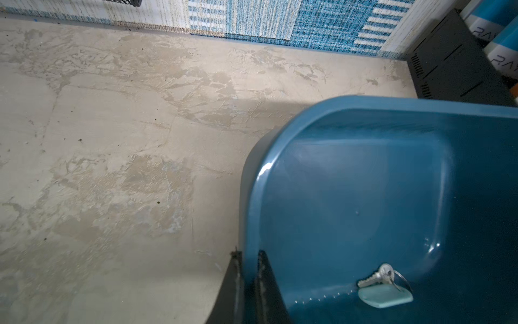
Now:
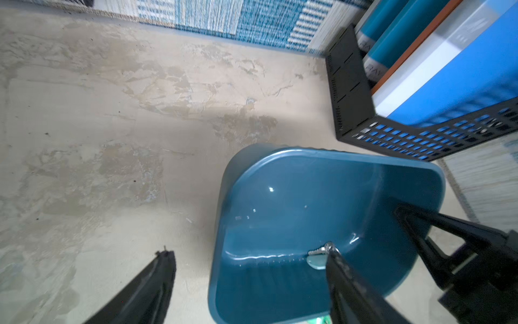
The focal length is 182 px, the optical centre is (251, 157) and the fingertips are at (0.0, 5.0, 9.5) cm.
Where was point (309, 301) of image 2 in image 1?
out of view
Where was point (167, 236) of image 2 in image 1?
[187, 288]
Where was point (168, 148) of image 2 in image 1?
[203, 164]
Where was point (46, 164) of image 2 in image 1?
[71, 173]
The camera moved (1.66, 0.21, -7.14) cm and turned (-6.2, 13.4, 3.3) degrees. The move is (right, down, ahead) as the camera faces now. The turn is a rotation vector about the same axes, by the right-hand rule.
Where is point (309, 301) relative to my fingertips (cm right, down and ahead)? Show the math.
Match in image 1: out of view, so can't triangulate
Estimated depth ≈ 19.3 cm
Right of the camera ≈ 6.2 cm
Down from the camera ≈ 14.4 cm
Offset = (right, down, depth) − fingertips = (6.2, 14.4, 19.3) − (0.0, 5.0, 9.5) = (6.2, 9.4, 9.8) cm
If I closed now, would that point be between the fingertips? no
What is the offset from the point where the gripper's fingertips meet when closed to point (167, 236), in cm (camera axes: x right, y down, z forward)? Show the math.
Match in image 1: (187, 288)
Lens distortion: small
With the camera's turn undone = (187, 288) rotated by (6.2, -13.4, -3.3) degrees = (149, 277)
Parallax in y = 277 − 236 = 41 px
Pixels from centre = 277 − 157 = 120 px
Depth = (focal length × move down − pixels from centre × move ahead) ÷ parallax = (182 × 0.21 − 120 × (-7.14)) ÷ 41 = (38.22 − (-856.8)) ÷ 41 = 895.02 ÷ 41 = 21.8 cm
Right of the camera ≈ -10.1 cm
Down from the camera ≈ 8.9 cm
Offset = (right, down, depth) − fingertips = (-10.1, 8.9, 21.8) − (0.0, 5.0, 9.5) = (-10.1, 3.9, 12.3) cm
If I closed now, would that point be between the fingertips? no
